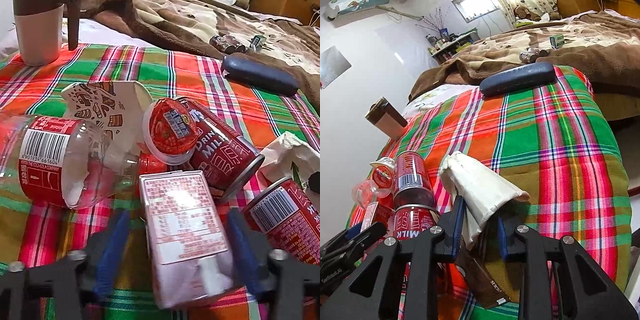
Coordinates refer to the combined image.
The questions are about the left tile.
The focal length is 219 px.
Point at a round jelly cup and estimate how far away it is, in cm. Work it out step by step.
Pixel: (170, 130)
Opposite edges: (153, 103), (186, 160)
Apparent span = sqrt((186 - 153)^2 + (160 - 103)^2) = 66 px
True span ≈ 4.4 cm
Depth = focal length * true span / apparent span = 219 * 4.4 / 66 = 14.6 cm
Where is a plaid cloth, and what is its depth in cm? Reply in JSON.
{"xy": [4, 234], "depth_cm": 11.4}
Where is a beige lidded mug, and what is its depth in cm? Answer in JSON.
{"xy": [41, 20], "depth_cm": 22.2}
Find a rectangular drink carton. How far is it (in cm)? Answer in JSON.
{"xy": [187, 237], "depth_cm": 9.5}
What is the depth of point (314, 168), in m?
0.178
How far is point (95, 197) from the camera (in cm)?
15.5
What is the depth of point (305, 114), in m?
0.311
